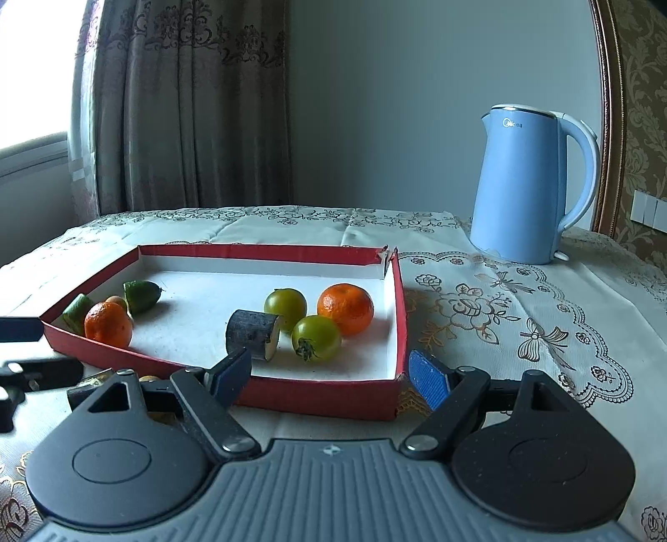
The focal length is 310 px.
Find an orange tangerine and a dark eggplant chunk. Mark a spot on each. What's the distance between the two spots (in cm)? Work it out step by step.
Orange tangerine: pixel (345, 309), depth ≈ 23.3 cm
Dark eggplant chunk: pixel (252, 333), depth ≈ 20.3 cm
Difference across the image ≈ 6.5 cm
Depth difference = 23.3 − 20.3 = 3.0 cm
Distance = √(difference across the image² + depth difference²) = √(6.5² + 3.0²) = 7.2 cm
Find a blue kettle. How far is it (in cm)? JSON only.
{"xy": [529, 187], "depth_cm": 36.2}
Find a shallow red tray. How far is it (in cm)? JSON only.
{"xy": [317, 394], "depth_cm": 15.9}
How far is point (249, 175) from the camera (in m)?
1.219
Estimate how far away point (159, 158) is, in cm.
81.8
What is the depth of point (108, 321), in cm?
19.4
